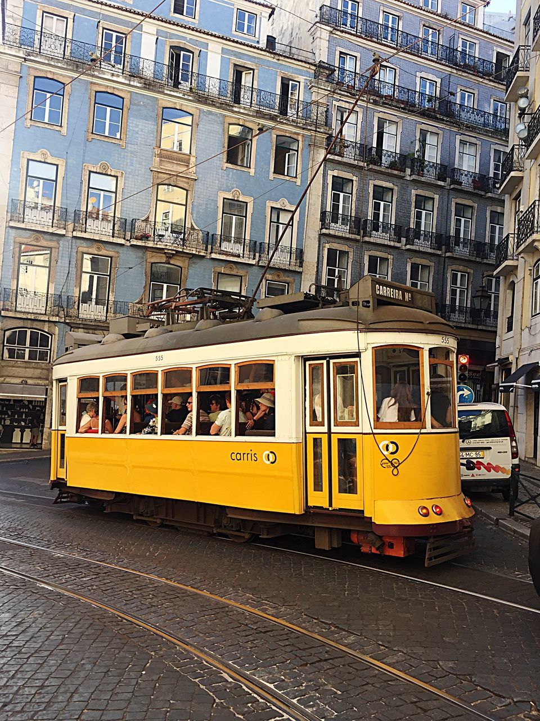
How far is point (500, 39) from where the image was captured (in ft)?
131

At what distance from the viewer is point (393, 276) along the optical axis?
121 ft

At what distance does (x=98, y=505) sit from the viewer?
14.0 meters

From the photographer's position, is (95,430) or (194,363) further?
(95,430)

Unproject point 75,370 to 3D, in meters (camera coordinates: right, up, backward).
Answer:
(-3.57, -0.19, -13.34)

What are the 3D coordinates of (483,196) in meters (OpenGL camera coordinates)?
(11.63, 8.93, -39.66)

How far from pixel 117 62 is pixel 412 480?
2815cm

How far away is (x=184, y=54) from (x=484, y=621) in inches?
1221

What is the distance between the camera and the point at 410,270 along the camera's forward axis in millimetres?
37562

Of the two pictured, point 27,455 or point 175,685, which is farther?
point 27,455

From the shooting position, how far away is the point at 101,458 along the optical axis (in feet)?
40.9

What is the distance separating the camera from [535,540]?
656 cm

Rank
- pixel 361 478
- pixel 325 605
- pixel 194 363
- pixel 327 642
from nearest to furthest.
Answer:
pixel 327 642 < pixel 325 605 < pixel 361 478 < pixel 194 363

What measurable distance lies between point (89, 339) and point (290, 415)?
7.43 meters

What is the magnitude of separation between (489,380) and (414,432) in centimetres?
3097

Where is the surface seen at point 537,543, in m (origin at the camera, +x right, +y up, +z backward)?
(2.40, -1.64, -6.52)

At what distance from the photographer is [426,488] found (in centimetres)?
824

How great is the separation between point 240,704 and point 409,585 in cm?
342

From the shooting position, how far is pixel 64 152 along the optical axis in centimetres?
3014

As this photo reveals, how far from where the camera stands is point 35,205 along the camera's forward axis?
29469 mm

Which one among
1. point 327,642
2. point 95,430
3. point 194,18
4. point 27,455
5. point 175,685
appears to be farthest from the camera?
point 194,18

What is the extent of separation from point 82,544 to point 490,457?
864 cm

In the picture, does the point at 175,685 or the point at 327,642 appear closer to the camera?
the point at 175,685
